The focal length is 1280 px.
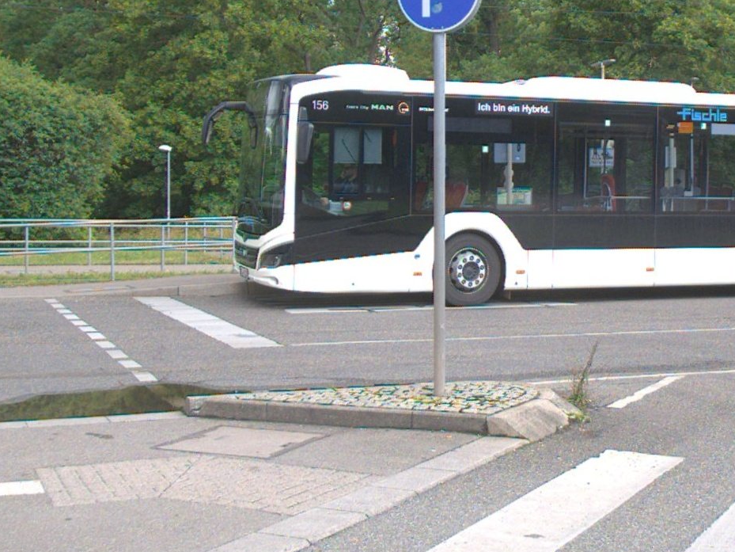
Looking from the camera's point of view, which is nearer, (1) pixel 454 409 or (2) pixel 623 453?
(2) pixel 623 453

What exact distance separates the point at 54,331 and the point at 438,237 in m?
5.13

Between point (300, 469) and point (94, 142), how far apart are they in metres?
34.5

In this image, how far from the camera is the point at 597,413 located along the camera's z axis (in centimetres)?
882

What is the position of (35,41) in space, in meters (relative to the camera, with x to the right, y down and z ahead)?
(-19.59, -13.31, 78.09)

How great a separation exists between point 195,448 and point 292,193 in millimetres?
8679

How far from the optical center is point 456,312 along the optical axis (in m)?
16.2

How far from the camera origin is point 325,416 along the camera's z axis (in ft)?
27.5

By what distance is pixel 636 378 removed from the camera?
10290 millimetres

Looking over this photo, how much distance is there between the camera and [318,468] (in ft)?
23.6

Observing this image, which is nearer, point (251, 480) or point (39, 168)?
point (251, 480)

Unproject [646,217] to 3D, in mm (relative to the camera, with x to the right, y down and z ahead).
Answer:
(3938, -783, 17768)

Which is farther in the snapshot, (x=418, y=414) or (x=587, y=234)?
(x=587, y=234)

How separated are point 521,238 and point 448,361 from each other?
5.93 m

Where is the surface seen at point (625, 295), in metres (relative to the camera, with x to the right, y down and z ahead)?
(3.76, 0.28, 18.45)

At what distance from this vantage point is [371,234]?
1664cm

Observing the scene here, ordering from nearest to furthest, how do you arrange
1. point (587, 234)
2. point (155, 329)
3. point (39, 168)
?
point (155, 329) < point (587, 234) < point (39, 168)

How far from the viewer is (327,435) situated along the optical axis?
26.6 feet

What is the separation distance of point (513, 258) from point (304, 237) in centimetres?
292

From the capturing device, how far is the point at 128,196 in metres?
66.1

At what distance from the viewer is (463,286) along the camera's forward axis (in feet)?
56.2

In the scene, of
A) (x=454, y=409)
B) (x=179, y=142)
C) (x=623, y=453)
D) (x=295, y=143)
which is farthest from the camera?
(x=179, y=142)

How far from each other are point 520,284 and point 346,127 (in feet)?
10.3
